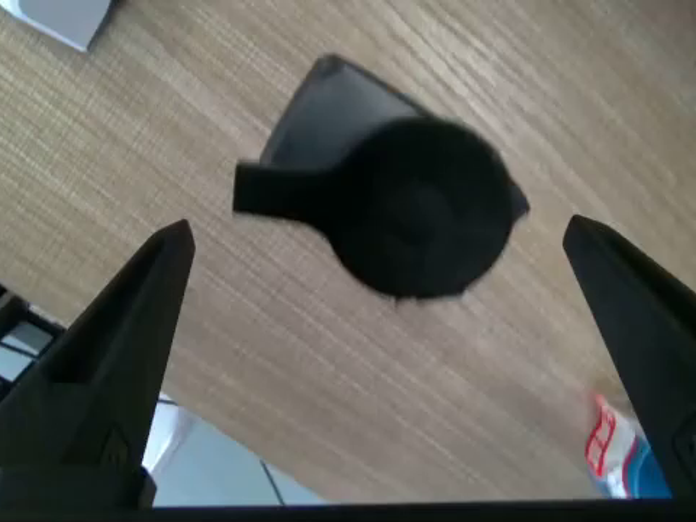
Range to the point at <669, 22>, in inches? 7.6
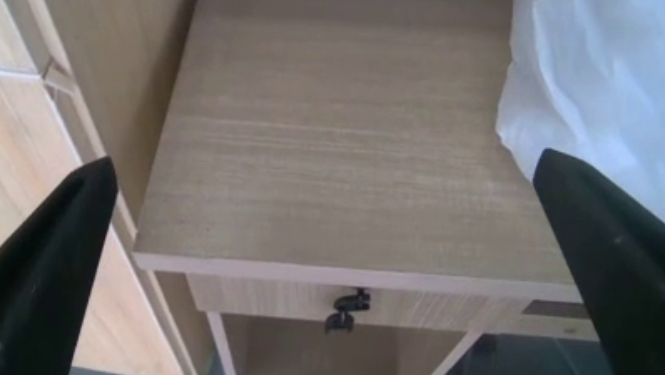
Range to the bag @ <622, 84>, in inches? 15.3
